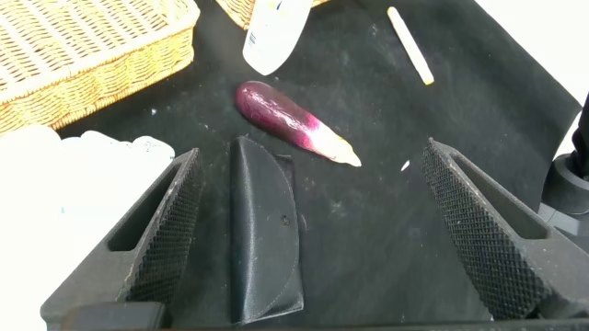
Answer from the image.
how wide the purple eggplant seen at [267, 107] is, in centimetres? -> 4.2 centimetres
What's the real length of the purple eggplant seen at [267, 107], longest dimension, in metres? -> 0.171 metres
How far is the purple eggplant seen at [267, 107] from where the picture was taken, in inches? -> 13.0 inches
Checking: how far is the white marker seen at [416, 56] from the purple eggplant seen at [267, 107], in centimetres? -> 30.7 centimetres
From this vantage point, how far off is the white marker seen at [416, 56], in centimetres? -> 49.1 centimetres
